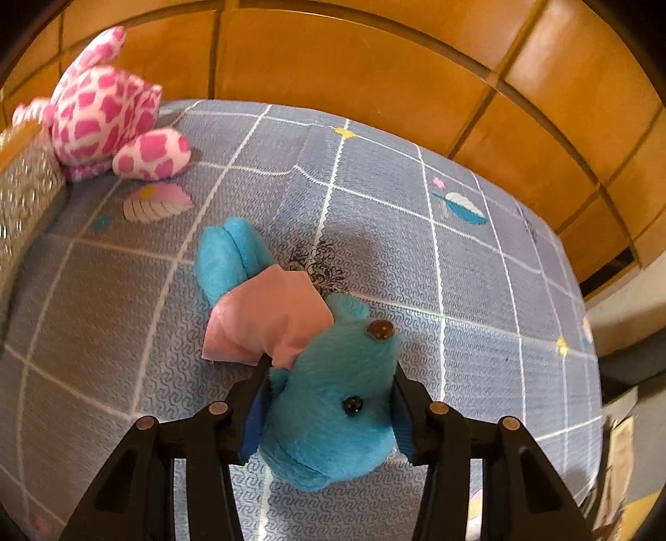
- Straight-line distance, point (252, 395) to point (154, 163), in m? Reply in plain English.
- About 0.196 metres.
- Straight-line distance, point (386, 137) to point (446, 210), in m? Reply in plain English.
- About 0.133 metres.
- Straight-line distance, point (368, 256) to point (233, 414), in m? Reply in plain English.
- About 0.151 metres.
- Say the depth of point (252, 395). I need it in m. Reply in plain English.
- Around 0.083 metres.
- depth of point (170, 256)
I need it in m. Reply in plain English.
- Approximately 0.149 metres.
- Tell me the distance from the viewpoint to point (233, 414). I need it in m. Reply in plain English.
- Its depth is about 0.073 metres.
